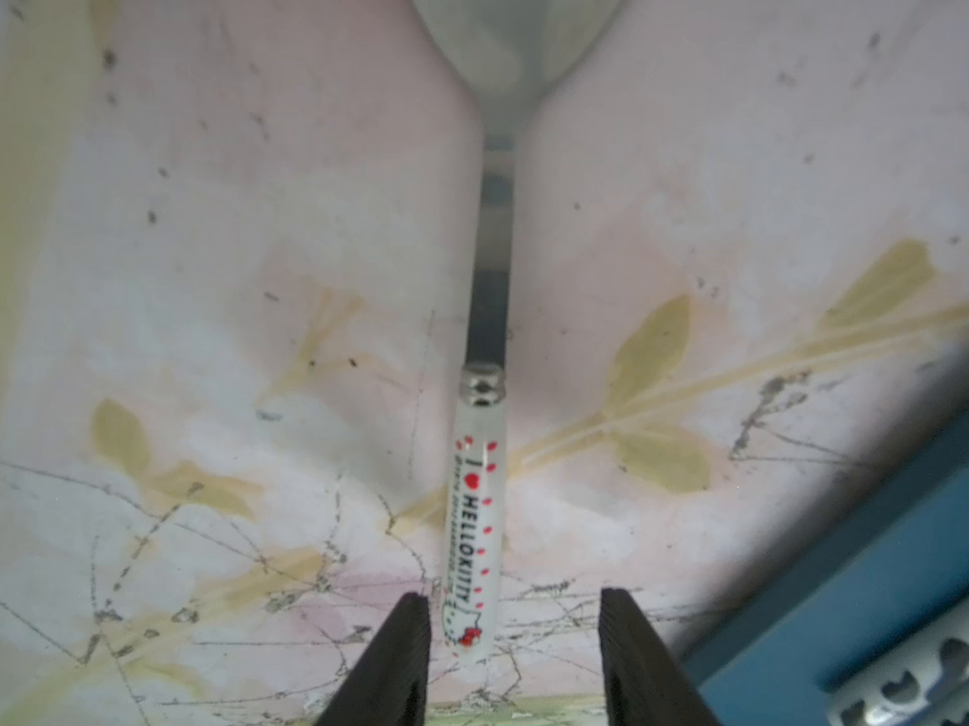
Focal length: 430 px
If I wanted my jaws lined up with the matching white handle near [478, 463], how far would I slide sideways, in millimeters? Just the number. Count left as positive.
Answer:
8
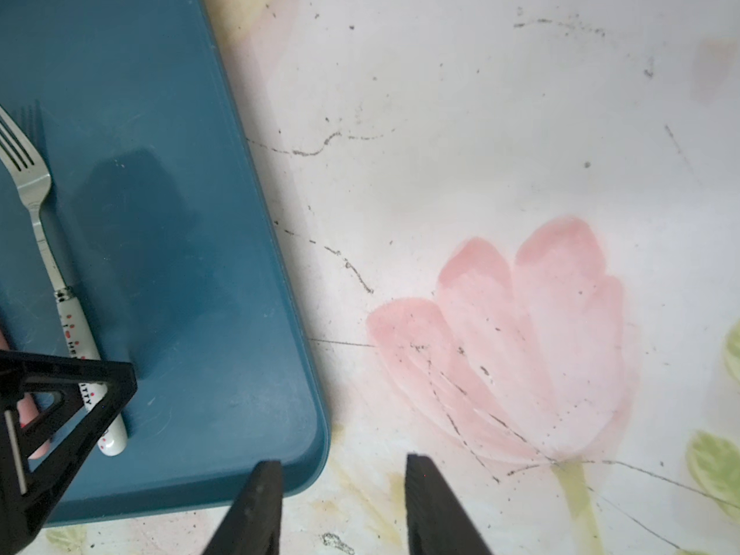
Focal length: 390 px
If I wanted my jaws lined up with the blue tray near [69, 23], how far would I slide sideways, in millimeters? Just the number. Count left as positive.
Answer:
131
